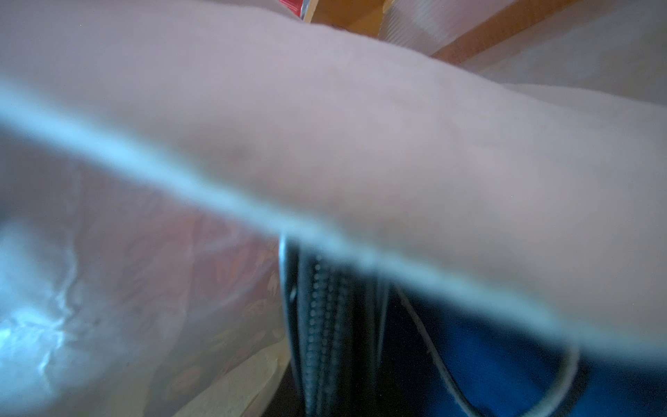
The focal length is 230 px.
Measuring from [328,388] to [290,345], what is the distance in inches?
0.59

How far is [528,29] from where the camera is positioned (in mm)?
190

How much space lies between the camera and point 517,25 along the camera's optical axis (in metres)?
0.196

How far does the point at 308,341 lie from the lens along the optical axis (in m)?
0.066

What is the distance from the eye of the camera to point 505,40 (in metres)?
0.207

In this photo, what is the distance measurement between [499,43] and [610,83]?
10.6 centimetres

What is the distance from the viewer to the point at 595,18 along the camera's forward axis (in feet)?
0.489

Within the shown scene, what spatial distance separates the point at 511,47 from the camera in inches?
7.91

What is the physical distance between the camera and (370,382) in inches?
2.50

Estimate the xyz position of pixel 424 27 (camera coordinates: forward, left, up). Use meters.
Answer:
(0.325, -0.125, 0.227)

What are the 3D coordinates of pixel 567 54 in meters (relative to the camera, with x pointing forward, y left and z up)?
(0.160, -0.161, 0.095)

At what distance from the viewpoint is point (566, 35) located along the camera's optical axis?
16.3 centimetres

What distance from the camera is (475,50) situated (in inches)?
9.21

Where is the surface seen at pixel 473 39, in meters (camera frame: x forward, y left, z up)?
(0.235, -0.140, 0.153)
